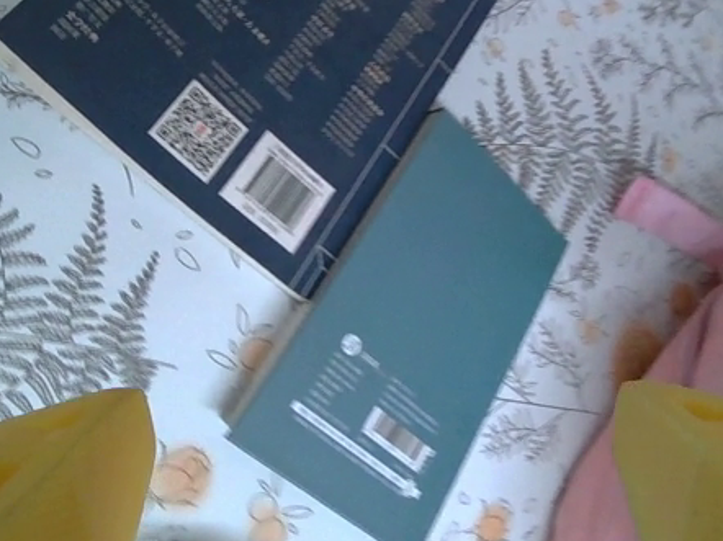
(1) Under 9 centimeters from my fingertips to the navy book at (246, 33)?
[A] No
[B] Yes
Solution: A
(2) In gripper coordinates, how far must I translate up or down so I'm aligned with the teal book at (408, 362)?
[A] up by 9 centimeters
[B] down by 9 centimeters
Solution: B
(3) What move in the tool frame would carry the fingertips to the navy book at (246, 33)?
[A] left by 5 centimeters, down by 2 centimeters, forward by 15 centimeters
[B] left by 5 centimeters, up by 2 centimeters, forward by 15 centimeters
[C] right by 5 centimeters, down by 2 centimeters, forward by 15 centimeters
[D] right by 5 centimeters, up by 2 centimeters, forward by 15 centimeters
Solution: B
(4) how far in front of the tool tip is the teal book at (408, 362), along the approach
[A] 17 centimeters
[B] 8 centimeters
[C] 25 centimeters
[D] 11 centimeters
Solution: D
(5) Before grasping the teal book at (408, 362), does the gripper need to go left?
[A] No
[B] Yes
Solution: A
